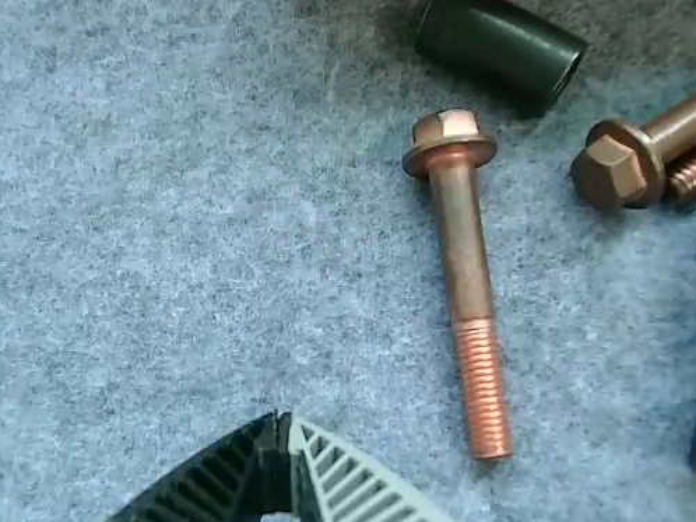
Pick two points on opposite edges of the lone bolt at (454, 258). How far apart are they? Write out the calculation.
Physical size ~ 6.1 cm
Edges: (446, 111), (463, 400)
Size in pixels = sqrt((463 - 446)**2 + (400 - 111)**2) = 289 px
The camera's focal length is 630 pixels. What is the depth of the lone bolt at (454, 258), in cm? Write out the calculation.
Distance from the camera = focal length * physical size / size in pixels = 630 * 6.1 / 289 = 13.3 cm
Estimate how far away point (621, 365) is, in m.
0.13
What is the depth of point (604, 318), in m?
0.14
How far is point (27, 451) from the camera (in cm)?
14.6
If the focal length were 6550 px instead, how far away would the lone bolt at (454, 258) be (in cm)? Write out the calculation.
Distance from the camera = focal length * physical size / size in pixels = 6550 * 6.1 / 289 = 138.3 cm
